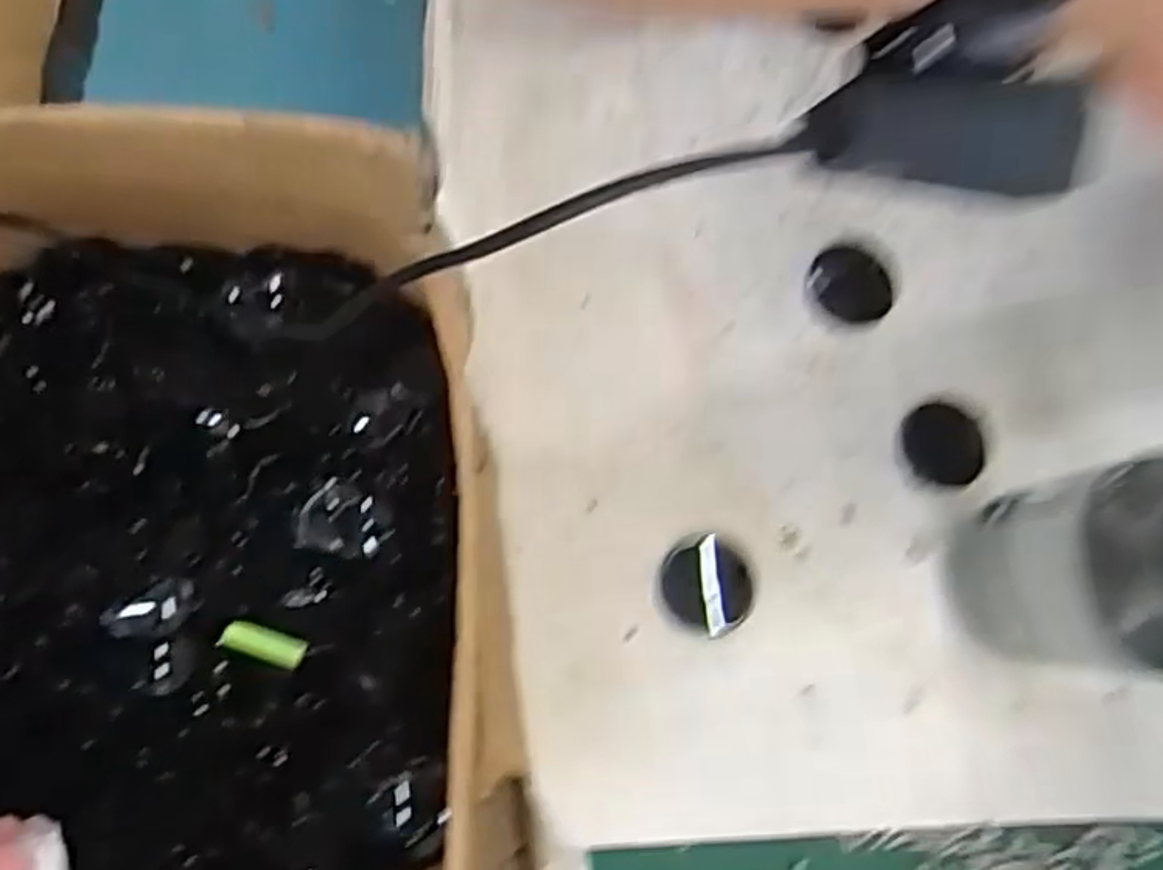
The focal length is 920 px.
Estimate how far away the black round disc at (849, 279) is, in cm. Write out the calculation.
Opposite edges: (805, 284), (893, 284)
Actual size ≈ 3.7 cm
Size in pixels = 893 - 805 = 88 px
Distance = focal length · actual size / size in pixels = 920 · 3.7 / 88 = 38.7 cm
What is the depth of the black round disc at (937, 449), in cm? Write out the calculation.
Opposite edges: (943, 400), (943, 487)
Actual size ≈ 3.6 cm
Size in pixels = 487 - 400 = 87 px
Distance = focal length · actual size / size in pixels = 920 · 3.6 / 87 = 38.1 cm
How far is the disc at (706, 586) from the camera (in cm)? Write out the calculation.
Opposite edges: (711, 533), (711, 638)
Actual size ≈ 4.1 cm
Size in pixels = 638 - 533 = 105 px
Distance = focal length · actual size / size in pixels = 920 · 4.1 / 105 = 35.9 cm
